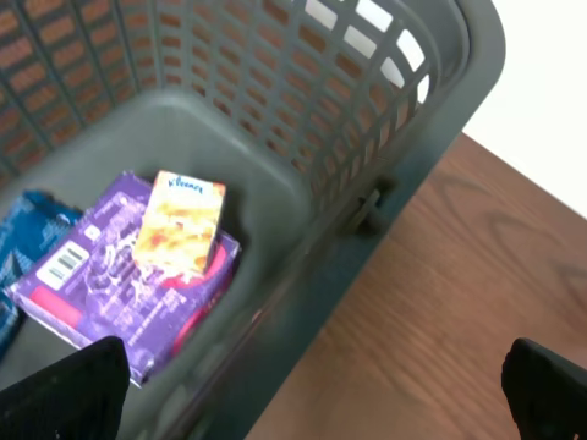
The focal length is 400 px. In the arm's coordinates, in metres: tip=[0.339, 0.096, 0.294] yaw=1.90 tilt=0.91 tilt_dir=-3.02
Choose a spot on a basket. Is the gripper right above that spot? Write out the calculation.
Basket: pixel (445, 86)
Where the gripper would land: (282, 370)
Offset right in the picture ≈ 0.079 m
Offset up in the picture ≈ 0.137 m
Picture right, in the arm's axes = (cos(yaw), sin(yaw)) = (cos(1.90), sin(1.90)) = (-0.323, 0.946)
Picture up, in the arm's axes = (-sin(yaw), cos(yaw)) = (-0.946, -0.323)
Move = offset right * picture right + offset up * picture up = 0.079 * (-0.323, 0.946) + 0.137 * (-0.946, -0.323) = (-0.155, 0.030) m
Goal = tip + move = (0.339, 0.096) + (-0.155, 0.030) = (0.184, 0.126) m
Distance to move = sqrt((-0.155)^2 + 0.030^2) = 0.158 m
Lined up (within 0.02 m)? 0.158 >= 0.02, so no
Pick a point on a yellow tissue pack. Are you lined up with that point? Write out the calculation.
Yellow tissue pack: pixel (182, 226)
Where the gripper would land: (282, 370)
Offset right in the picture ≈ -0.051 m
Offset up in the picture ≈ 0.110 m
Picture right, in the arm's axes = (cos(yaw), sin(yaw)) = (cos(1.90), sin(1.90)) = (-0.323, 0.946)
Picture up, in the arm's axes = (-sin(yaw), cos(yaw)) = (-0.946, -0.323)
Move = offset right * picture right + offset up * picture up = -0.051 * (-0.323, 0.946) + 0.110 * (-0.946, -0.323) = (-0.088, -0.084) m
Goal = tip + move = (0.339, 0.096) + (-0.088, -0.084) = (0.251, 0.012) m
Distance to move = sqrt((-0.088)^2 + (-0.084)^2) = 0.122 m
Lined up (within 0.02 m)? 0.122 >= 0.02, so no
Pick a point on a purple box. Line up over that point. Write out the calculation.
Purple box: pixel (104, 300)
Where the gripper would land: (282, 370)
Offset right in the picture ≈ -0.100 m
Offset up in the picture ≈ 0.057 m
Picture right, in the arm's axes = (cos(yaw), sin(yaw)) = (cos(1.90), sin(1.90)) = (-0.323, 0.946)
Picture up, in the arm's axes = (-sin(yaw), cos(yaw)) = (-0.946, -0.323)
Move = offset right * picture right + offset up * picture up = -0.100 * (-0.323, 0.946) + 0.057 * (-0.946, -0.323) = (-0.022, -0.113) m
Goal = tip + move = (0.339, 0.096) + (-0.022, -0.113) = (0.317, -0.017) m
Distance to move = sqrt((-0.022)^2 + (-0.113)^2) = 0.115 m
Lined up before moving (within 0.02 m)? 0.115 >= 0.02, so no
